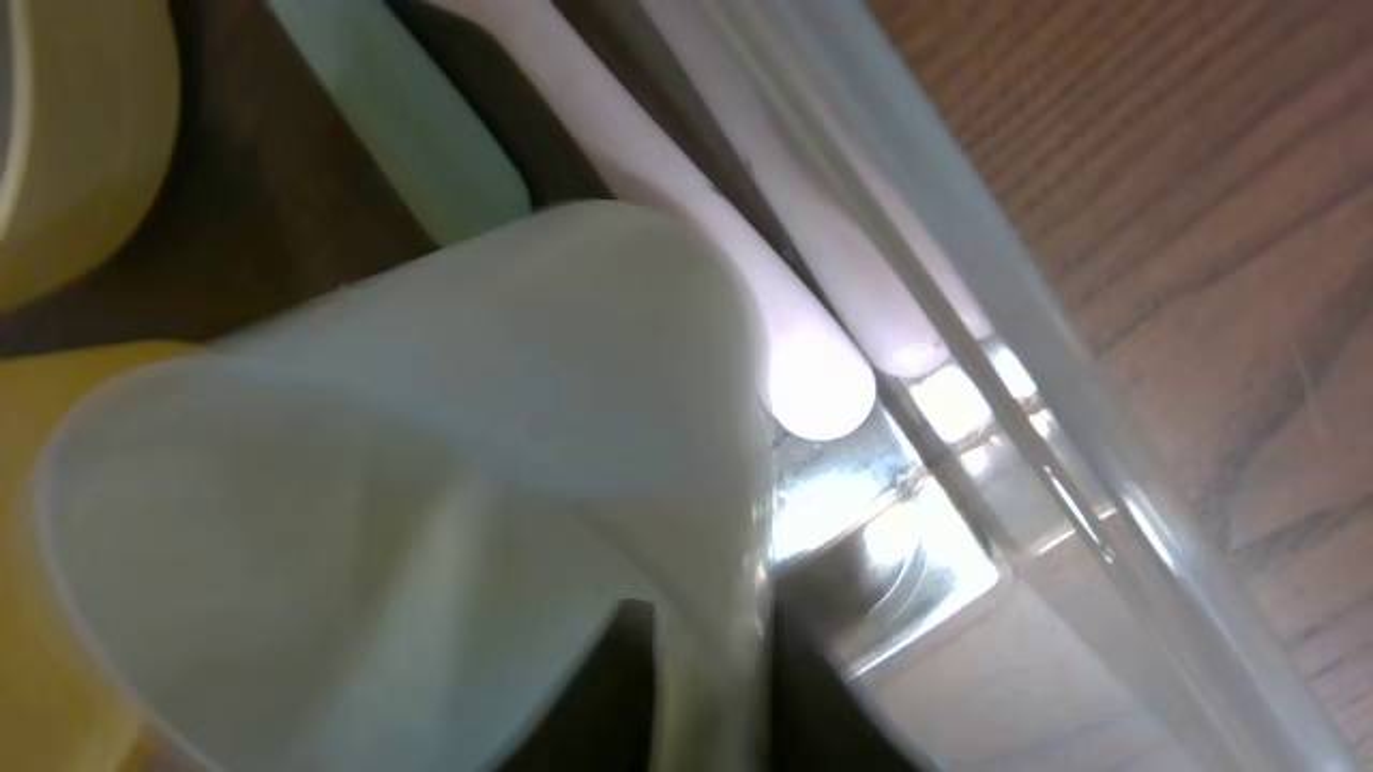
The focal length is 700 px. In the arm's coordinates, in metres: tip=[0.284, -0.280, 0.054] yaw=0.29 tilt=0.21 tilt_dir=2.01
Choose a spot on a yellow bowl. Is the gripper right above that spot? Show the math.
Yellow bowl: at (93, 106)
Spot straight below the gripper: (695, 487)
Error right in the image: about -0.094 m
Error up in the image: about 0.072 m
Image right, in the arm's axes = (cos(yaw), sin(yaw)) = (cos(0.29), sin(0.29)) = (0.958, 0.286)
Image up, in the arm's axes = (-sin(yaw), cos(yaw)) = (-0.286, 0.958)
Move = error right * image right + error up * image up = -0.094 * (0.958, 0.286) + 0.072 * (-0.286, 0.958) = (-0.111, 0.042) m
New position = tip + move = (0.284, -0.280) + (-0.111, 0.042) = (0.173, -0.238) m
Length of the move = sqrt((-0.111)^2 + 0.042^2) = 0.119 m
Lined up (within 0.02 m)? 0.119 >= 0.02, so no
